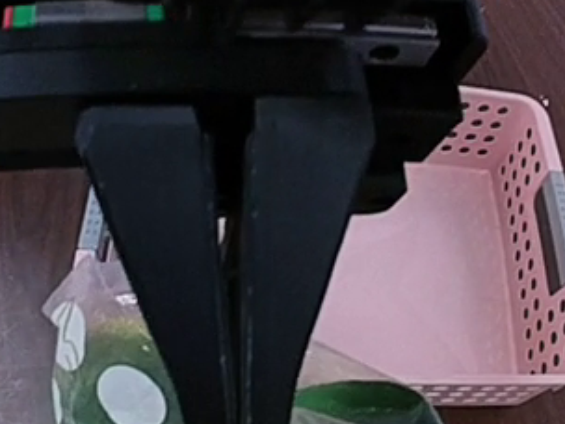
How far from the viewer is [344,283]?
42.7 cm

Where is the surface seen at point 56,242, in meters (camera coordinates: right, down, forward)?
(-0.160, 0.021, 0.429)

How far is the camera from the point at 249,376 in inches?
3.84

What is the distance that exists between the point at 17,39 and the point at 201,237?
4.4cm

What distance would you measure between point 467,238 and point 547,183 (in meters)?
0.08

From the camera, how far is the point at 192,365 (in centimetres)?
9.7

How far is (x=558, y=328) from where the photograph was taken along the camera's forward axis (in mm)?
357

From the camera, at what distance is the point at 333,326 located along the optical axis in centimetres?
40.9

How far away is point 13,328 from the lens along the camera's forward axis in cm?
39.3

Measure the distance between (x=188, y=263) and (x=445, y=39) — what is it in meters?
0.07

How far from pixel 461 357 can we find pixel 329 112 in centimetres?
34.5

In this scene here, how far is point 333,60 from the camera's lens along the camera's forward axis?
4.04 inches

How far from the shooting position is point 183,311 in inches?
3.77

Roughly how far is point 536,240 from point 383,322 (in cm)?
11.8

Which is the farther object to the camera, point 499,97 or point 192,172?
point 499,97

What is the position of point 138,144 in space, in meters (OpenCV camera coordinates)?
(-0.022, -0.010, 0.093)

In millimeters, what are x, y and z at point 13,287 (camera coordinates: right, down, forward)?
(-186, 51, 409)

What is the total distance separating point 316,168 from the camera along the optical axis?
9.8 centimetres

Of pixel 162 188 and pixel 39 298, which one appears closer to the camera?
pixel 162 188

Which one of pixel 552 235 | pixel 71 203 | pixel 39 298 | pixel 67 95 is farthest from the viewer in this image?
pixel 71 203

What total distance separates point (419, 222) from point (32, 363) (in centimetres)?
28.9

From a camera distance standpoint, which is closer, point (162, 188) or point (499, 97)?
point (162, 188)

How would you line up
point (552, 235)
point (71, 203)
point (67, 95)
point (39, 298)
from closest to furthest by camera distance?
point (67, 95)
point (552, 235)
point (39, 298)
point (71, 203)
